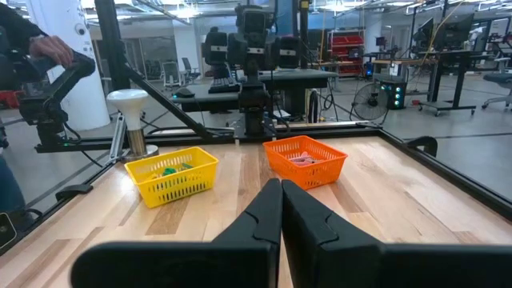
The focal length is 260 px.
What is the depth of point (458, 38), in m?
3.86
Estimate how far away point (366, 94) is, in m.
4.09
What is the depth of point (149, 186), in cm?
42.9
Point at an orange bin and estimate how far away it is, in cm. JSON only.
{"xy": [312, 175], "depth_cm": 47.8}
